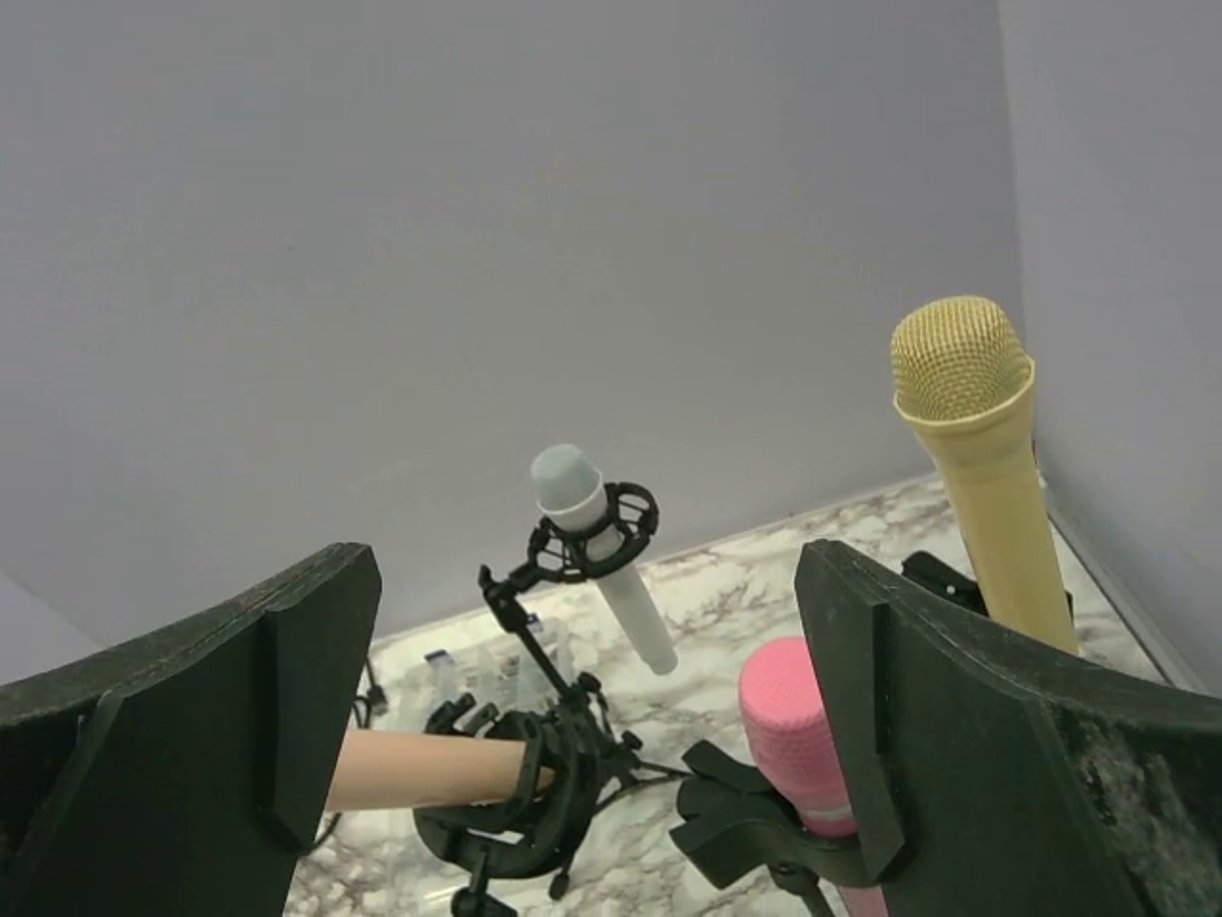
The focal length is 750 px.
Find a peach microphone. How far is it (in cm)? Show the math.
Location: (411, 770)
Endpoints: (425, 734), (425, 807)
Span in the image = 807 - 734 = 73 px
Physical span: about 3.5 cm
Distance from the camera = focal length * physical span / span in the image = 750 * 3.5 / 73 = 36.0 cm
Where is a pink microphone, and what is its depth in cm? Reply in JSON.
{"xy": [795, 736], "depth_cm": 24.5}
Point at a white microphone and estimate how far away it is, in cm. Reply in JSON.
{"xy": [573, 486], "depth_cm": 51.4}
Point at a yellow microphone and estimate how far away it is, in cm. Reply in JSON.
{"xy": [967, 442], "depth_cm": 27.3}
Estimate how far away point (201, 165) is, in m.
0.635
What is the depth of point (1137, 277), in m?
0.537
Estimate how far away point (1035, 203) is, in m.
0.646
